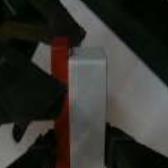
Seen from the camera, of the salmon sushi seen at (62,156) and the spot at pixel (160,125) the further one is the spot at pixel (160,125).
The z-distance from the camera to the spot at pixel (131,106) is 234 millimetres.
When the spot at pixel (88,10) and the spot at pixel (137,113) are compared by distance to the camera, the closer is the spot at pixel (137,113).
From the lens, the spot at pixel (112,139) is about 118 millimetres away.
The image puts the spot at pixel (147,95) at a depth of 227 millimetres.
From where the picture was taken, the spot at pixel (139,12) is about 242 millimetres away.
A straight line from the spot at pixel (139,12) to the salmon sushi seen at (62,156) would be 162 millimetres long.
